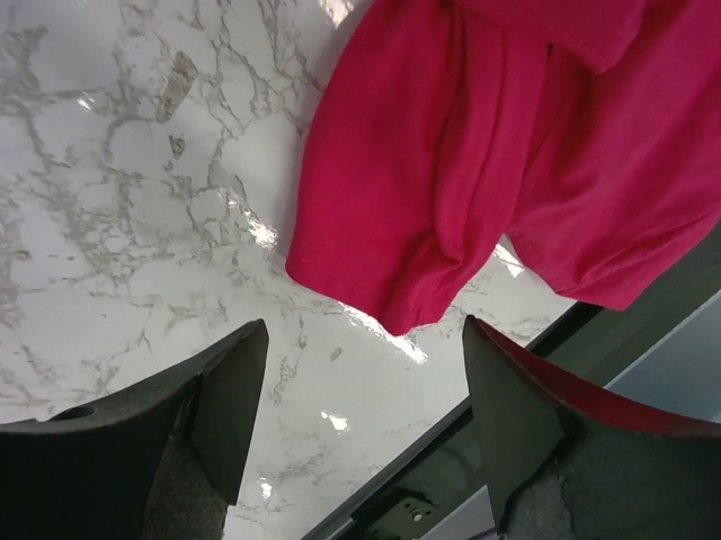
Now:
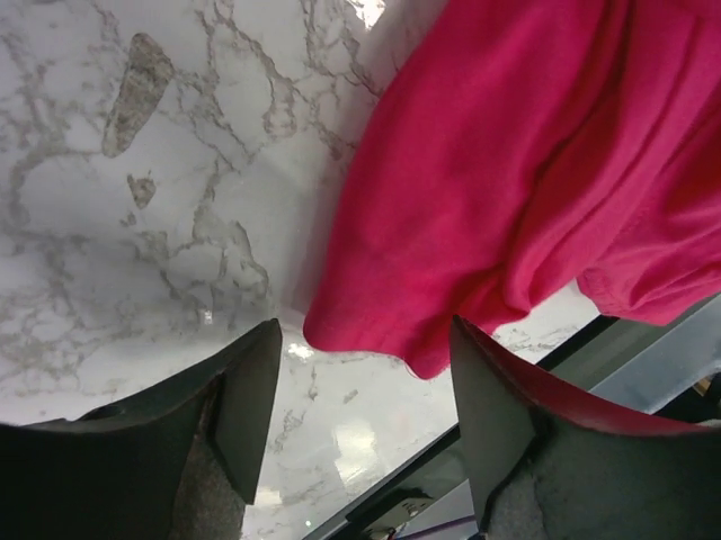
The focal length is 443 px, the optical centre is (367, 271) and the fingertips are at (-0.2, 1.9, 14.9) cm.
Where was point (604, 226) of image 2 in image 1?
[501, 185]
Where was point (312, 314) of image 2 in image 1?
[291, 258]
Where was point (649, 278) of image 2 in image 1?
[586, 256]
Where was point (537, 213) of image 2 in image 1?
[444, 173]
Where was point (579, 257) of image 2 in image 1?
[491, 214]
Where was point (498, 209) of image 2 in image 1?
[416, 170]
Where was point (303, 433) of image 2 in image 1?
[298, 387]
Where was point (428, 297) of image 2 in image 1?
[382, 252]
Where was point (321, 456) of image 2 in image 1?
[317, 420]
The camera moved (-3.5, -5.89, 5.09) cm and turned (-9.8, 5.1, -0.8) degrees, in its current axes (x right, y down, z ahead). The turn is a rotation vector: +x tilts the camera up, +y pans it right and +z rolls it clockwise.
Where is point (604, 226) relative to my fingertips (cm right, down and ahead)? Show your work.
Same point in image 1: (501, 185)
Lens distortion: small
Without the rotation = (501, 185) rotated by (9.8, -5.1, 0.8) degrees = (466, 108)
Parallax in x = 466 - 604 = -138 px
Pixels from centre = 466 - 367 = 99 px
Depth = (focal length * move right - pixels from centre * move ahead) / parallax = (443 * (-3.5) - 99 * 5.09) / (-138) = (-1550.5 - 503.91) / (-138) = -2054.41 / (-138) = 14.9 cm
Right of the camera = (x - centre x) * depth / focal length = (604 - 367) * 14.9 / 443 = 8.0 cm
Down from the camera = (y - centre y) * depth / focal length = (226 - 271) * 14.9 / 443 = -1.5 cm
From the fingertips = (right, down, depth) - fingertips = (8.0, -1.5, 14.9) - (-0.2, 1.9, 14.9) = (8.2, -3.4, 0.0) cm
Would closing now pinch that exact spot? no
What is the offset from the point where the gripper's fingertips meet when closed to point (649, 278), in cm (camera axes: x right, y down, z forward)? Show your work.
Same point in image 1: (586, 256)
Lens distortion: small
Without the rotation = (586, 256) rotated by (9.8, -5.1, 0.8) degrees = (543, 184)
Parallax in x = 543 - 649 = -106 px
Pixels from centre = 543 - 367 = 176 px
Depth = (focal length * move right - pixels from centre * move ahead) / parallax = (443 * (-3.5) - 176 * 5.09) / (-106) = (-1550.5 - 895.84) / (-106) = -2446.34 / (-106) = 23.1 cm
Right of the camera: about 14.9 cm
Down from the camera: about 0.3 cm
From the fingertips = (right, down, depth) - fingertips = (14.9, 0.3, 23.1) - (-0.2, 1.9, 14.9) = (15.1, -1.6, 8.2) cm
Would closing now pinch that exact spot? no
